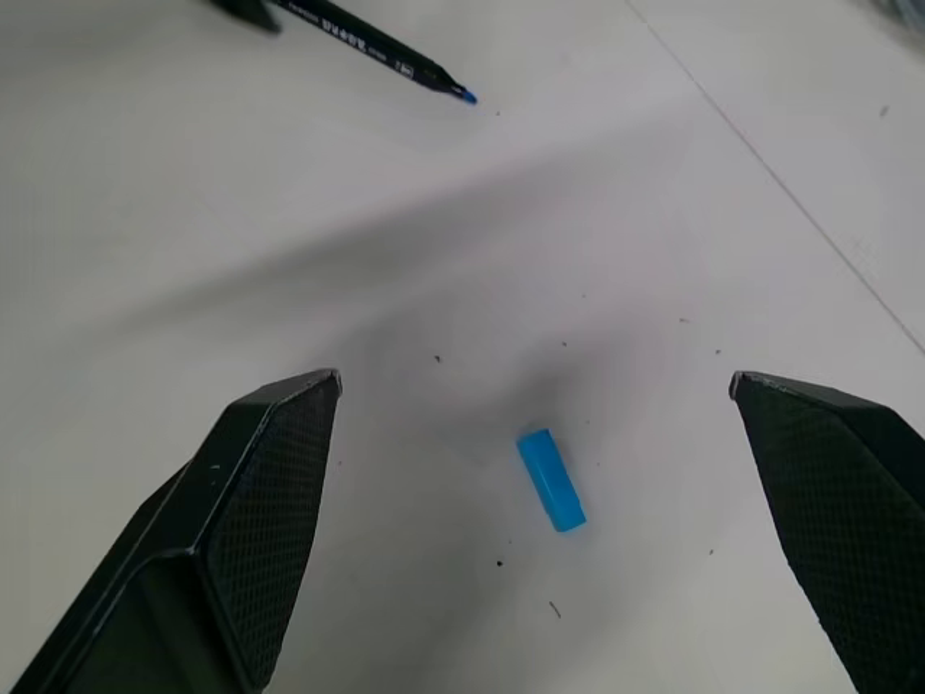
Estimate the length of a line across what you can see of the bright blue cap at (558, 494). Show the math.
Physical span ≈ 3.2 cm
Edge pixels: (531, 433), (573, 528)
Span in pixels = √((573 − 531)² + (528 − 433)²) = 104 px
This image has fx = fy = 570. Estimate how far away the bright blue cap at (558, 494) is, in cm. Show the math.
Distance from the camera = focal length × physical span / span in pixels = 570 × 3.2 / 104 = 17.5 cm
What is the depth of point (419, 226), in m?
0.219
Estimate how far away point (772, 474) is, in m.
0.090
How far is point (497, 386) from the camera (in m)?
0.198
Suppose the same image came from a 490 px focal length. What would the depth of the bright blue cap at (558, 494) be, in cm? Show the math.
Distance from the camera = focal length × physical span / span in pixels = 490 × 3.2 / 104 = 15.1 cm
